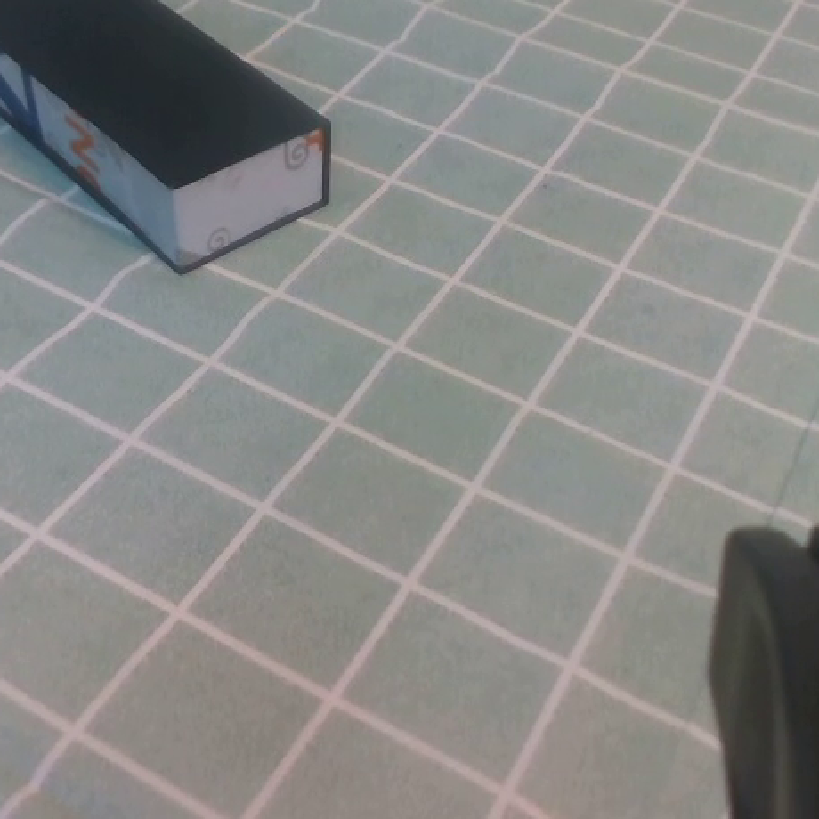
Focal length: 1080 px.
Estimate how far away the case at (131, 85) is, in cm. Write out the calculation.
Physical size ≈ 7.7 cm
Endpoints: (61, 166), (188, 21)
Apparent size = √((188 − 61)² + (166 − 21)²) = 193 px
Distance = focal length × physical size ÷ apparent size = 1080 × 7.7 ÷ 193 = 43.1 cm
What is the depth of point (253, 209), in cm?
39.4
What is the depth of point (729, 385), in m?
0.366
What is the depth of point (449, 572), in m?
0.308
